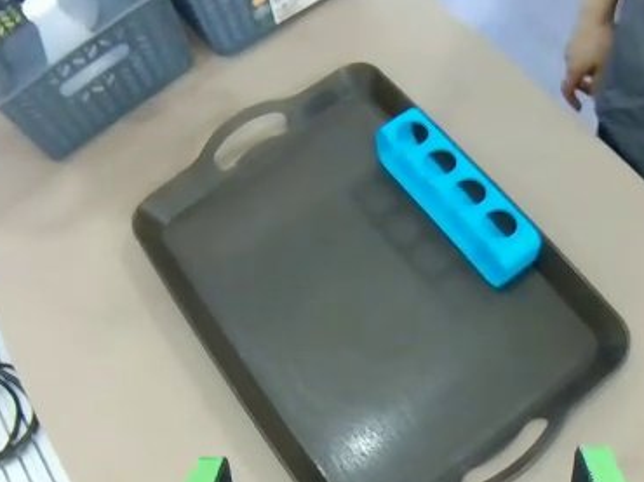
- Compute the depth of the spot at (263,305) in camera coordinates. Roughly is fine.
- 22 inches, roughly.
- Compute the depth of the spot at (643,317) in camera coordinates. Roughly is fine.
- 19 inches, roughly.
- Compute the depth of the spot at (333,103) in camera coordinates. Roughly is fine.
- 25 inches, roughly.
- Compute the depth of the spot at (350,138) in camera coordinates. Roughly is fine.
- 24 inches, roughly.
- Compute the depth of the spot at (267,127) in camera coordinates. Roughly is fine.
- 25 inches, roughly.
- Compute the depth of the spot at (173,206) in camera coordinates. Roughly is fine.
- 24 inches, roughly.
